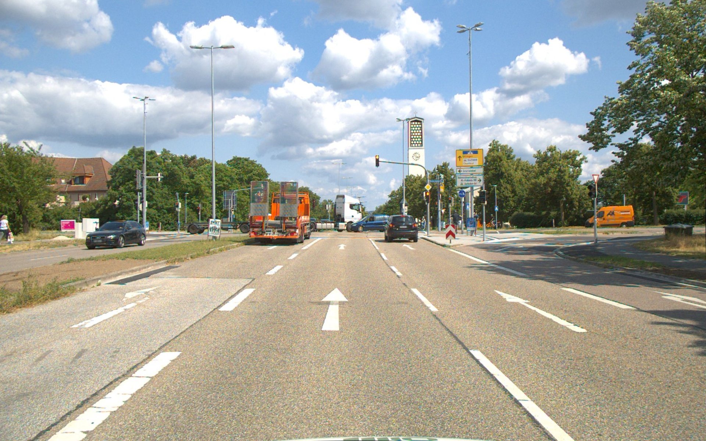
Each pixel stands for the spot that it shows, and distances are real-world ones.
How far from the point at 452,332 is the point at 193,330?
3524 millimetres

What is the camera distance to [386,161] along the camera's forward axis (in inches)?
1805

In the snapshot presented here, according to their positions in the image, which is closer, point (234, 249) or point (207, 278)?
point (207, 278)

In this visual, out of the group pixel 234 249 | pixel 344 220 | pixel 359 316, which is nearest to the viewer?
pixel 359 316

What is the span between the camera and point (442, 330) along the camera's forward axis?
8222 millimetres

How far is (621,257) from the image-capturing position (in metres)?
20.6

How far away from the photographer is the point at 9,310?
30.3 ft

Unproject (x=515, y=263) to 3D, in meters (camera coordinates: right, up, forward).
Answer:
(5.37, -1.52, 20.40)

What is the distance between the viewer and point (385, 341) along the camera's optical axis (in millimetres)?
7486

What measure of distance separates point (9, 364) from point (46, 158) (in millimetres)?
42233

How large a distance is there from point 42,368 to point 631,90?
22.9 m

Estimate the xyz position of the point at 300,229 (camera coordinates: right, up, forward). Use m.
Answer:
(-3.17, -0.64, 32.19)

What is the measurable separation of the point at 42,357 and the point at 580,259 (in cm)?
1906

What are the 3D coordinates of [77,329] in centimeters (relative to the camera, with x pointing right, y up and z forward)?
(-379, -145, 799)

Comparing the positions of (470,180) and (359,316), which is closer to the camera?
(359,316)

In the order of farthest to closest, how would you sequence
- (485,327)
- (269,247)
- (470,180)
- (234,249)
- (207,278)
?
(470,180)
(269,247)
(234,249)
(207,278)
(485,327)

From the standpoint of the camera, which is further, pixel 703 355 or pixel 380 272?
pixel 380 272

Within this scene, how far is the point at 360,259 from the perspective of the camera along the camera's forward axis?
21751 millimetres

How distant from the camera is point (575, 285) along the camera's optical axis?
1405 cm

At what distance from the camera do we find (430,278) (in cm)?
1533

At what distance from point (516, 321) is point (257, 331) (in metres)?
3.89

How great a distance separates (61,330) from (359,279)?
803cm

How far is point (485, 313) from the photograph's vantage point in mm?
9707
